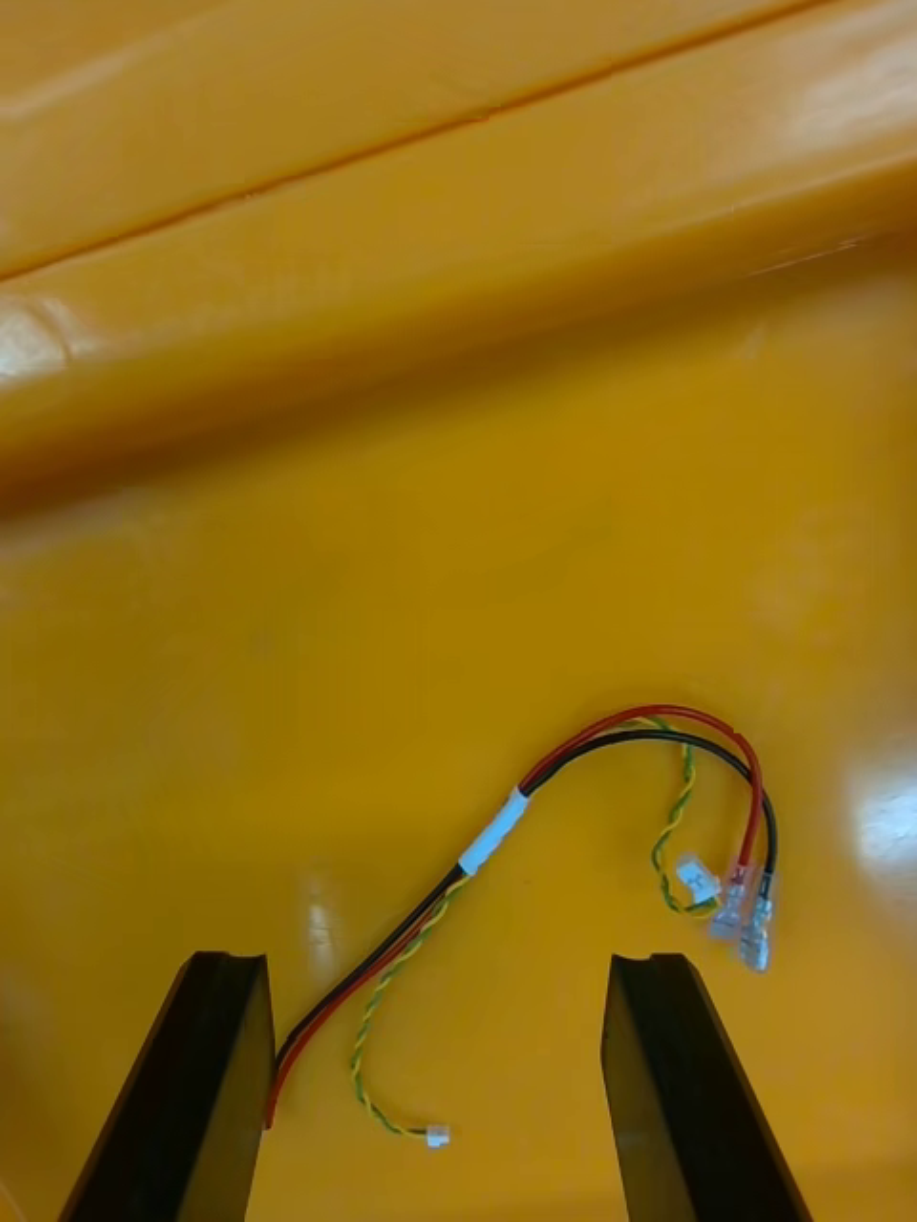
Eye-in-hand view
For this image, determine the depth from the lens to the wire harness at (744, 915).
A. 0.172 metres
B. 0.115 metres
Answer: A
